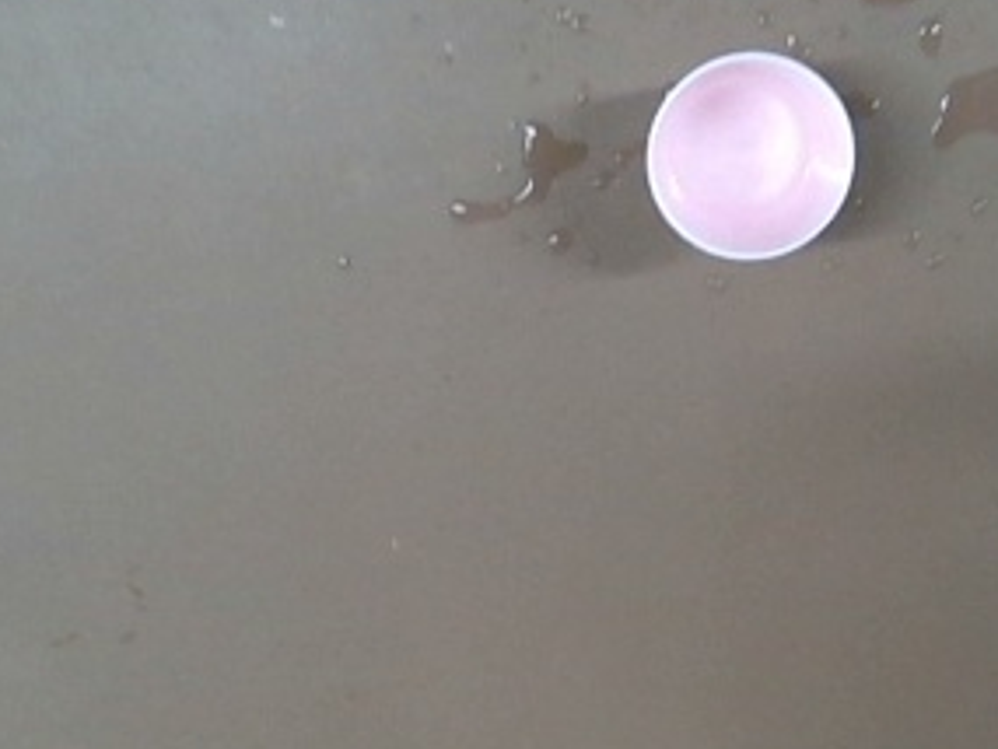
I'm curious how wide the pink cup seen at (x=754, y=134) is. The width of the pink cup seen at (x=754, y=134) is 8.5 centimetres.
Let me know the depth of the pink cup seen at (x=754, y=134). The distance between the lens and the pink cup seen at (x=754, y=134) is 56.2 centimetres.
